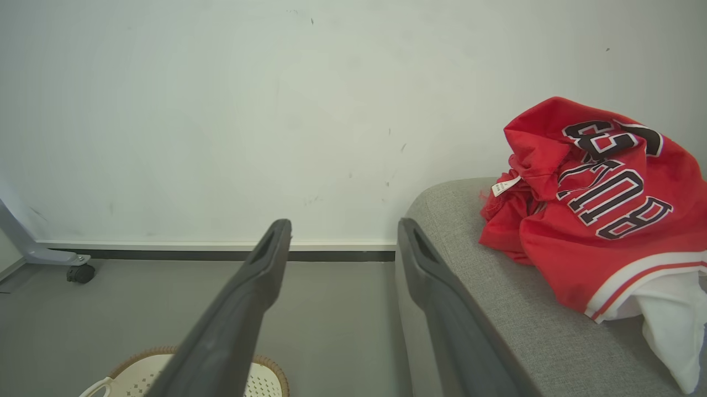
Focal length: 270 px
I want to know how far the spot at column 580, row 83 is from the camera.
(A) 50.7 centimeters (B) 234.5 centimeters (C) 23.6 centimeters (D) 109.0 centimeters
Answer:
A
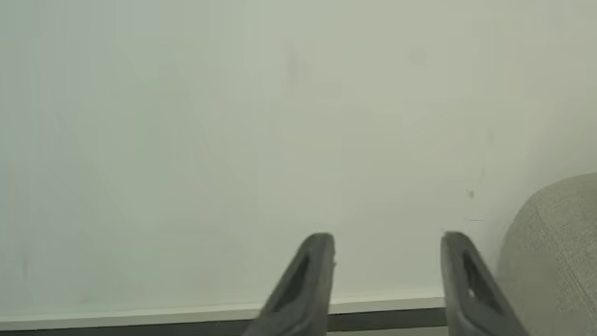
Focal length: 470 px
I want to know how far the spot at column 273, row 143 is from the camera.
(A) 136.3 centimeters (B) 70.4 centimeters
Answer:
B
